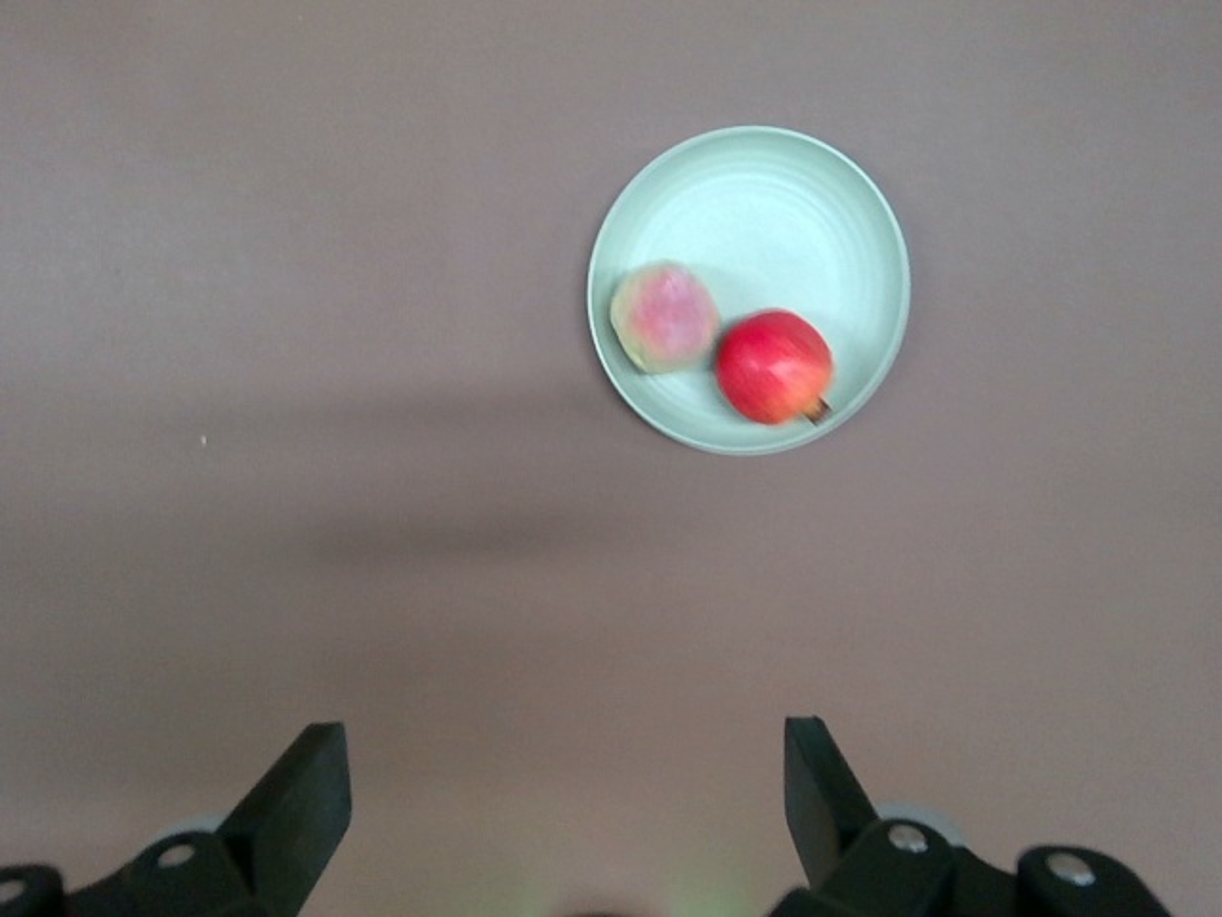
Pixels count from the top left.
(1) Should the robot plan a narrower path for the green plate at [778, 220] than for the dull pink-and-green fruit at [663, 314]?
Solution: no
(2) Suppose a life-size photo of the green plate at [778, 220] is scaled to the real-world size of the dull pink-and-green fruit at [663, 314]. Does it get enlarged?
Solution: no
